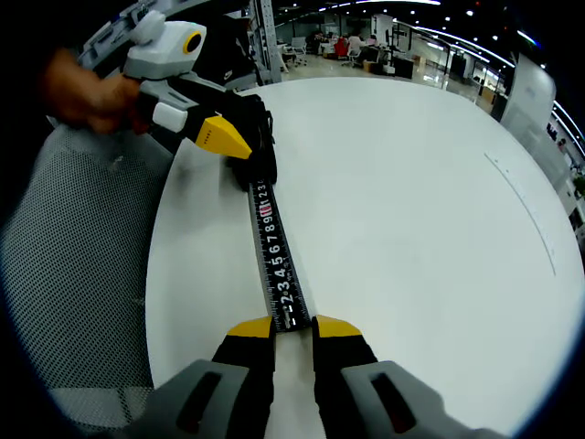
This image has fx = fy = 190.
### Please work out how wide the tape measure @ (283,292) is. Measure in m. Digits only.
0.023

### what is distance of the tape measure @ (283,292) to the camera
Measure in m. Digits only.
0.125

